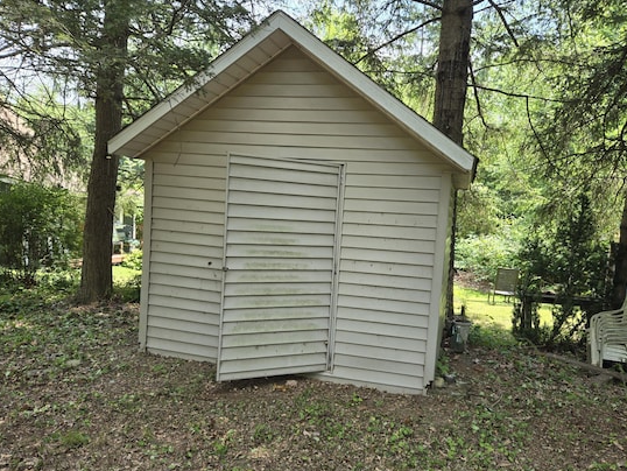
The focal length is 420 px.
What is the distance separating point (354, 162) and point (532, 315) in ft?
14.9

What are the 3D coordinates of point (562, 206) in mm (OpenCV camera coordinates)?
(4613, -526, 7655)

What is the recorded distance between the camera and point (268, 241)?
14.7 ft

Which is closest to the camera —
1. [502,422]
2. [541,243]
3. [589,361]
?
[502,422]

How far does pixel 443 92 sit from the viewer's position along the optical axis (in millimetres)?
6608

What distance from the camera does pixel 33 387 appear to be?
443 cm

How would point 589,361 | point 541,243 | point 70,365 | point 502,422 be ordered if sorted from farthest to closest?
point 541,243, point 589,361, point 70,365, point 502,422

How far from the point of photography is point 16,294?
8.32m

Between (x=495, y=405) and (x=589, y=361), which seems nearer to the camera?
(x=495, y=405)

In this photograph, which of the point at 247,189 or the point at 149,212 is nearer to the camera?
the point at 247,189

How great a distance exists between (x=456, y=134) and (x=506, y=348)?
3.50m

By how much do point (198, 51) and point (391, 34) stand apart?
4.30 meters

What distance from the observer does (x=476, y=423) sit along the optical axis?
13.0ft

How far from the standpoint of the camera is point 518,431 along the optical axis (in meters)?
3.84

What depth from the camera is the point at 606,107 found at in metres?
7.40

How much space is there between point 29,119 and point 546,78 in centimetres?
838

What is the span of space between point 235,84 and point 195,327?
2.96 metres

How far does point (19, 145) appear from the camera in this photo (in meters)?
6.53

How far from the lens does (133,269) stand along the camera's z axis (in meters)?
13.7

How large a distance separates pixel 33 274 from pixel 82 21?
6870mm

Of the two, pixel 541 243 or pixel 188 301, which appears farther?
pixel 541 243

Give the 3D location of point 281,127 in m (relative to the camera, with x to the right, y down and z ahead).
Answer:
(-0.36, -1.23, 4.91)

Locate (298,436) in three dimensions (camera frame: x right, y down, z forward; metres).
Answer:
(-0.13, 1.76, 3.62)
